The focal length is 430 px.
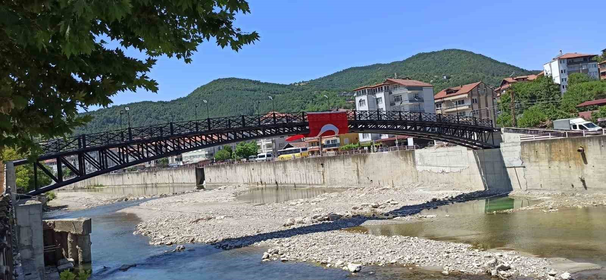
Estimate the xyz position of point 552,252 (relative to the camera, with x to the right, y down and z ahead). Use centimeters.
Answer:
(1065, 482, 1850)

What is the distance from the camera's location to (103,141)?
29.1 m

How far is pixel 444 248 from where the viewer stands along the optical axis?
2011 centimetres

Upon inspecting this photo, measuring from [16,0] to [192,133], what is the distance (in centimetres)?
2637

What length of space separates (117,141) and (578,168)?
3411 centimetres

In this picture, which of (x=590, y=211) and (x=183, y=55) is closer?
(x=183, y=55)

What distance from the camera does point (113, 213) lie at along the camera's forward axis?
5134cm

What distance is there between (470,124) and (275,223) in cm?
2268

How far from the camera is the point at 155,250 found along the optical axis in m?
26.6

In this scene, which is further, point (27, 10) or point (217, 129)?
point (217, 129)

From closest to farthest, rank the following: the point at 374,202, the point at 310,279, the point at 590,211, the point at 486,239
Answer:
the point at 310,279
the point at 486,239
the point at 590,211
the point at 374,202

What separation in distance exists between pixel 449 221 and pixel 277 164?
156 feet

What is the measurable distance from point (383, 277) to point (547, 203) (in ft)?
66.5

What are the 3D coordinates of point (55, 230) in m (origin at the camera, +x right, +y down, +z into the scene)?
(-14.49, 5.27, 25.33)

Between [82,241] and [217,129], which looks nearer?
[82,241]

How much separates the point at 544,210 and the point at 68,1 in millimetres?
31278

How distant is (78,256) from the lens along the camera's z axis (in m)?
25.2

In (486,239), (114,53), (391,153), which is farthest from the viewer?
(391,153)

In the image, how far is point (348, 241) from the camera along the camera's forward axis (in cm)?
2339

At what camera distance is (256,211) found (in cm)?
4100

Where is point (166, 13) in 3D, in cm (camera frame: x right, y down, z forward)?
(-195, -181, 617)

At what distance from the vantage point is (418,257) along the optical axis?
1912cm

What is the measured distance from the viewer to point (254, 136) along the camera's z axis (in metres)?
34.1
